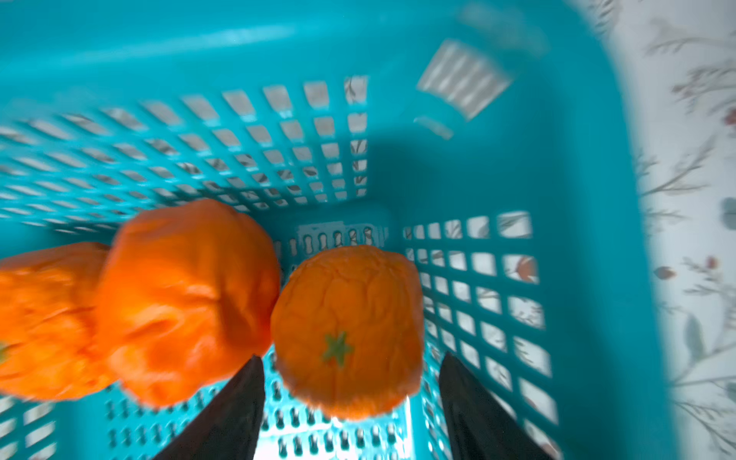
The three-part move needed to put the fingertips on the basket @ column 577, row 199 is 4.4 centimeters to the right, 6.9 centimeters up and 1.4 centimeters back.
